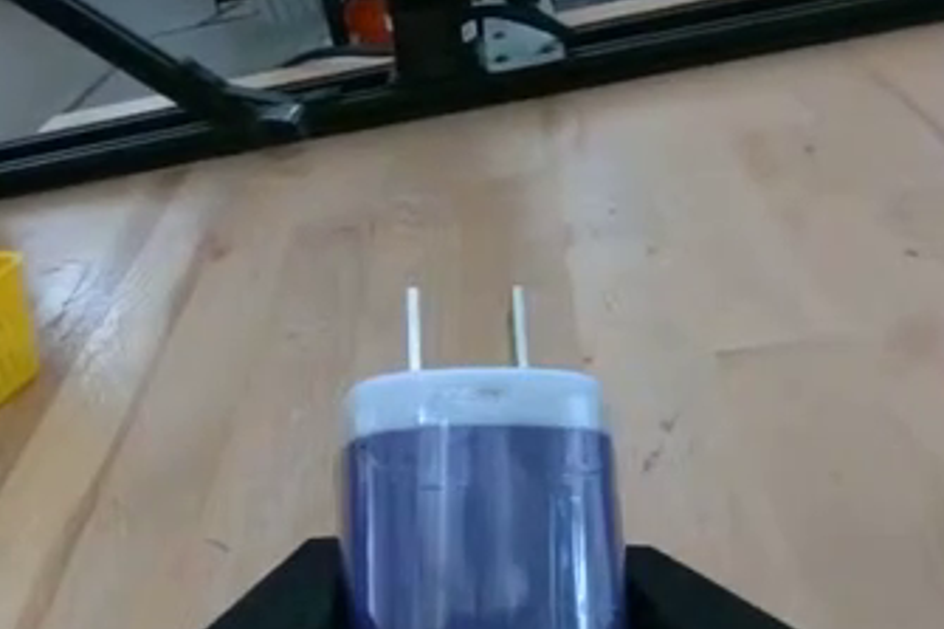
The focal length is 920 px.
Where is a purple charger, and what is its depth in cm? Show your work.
Pixel: (483, 562)
Edge pixels: (343, 509), (616, 499)
Size in pixels = √((616 - 343)² + (509 - 499)²) = 273 px
True size ≈ 2.6 cm
Depth = focal length · true size / size in pixels = 920 · 2.6 / 273 = 8.8 cm
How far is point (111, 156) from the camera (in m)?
0.63
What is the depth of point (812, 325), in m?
0.34
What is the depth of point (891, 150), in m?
0.43
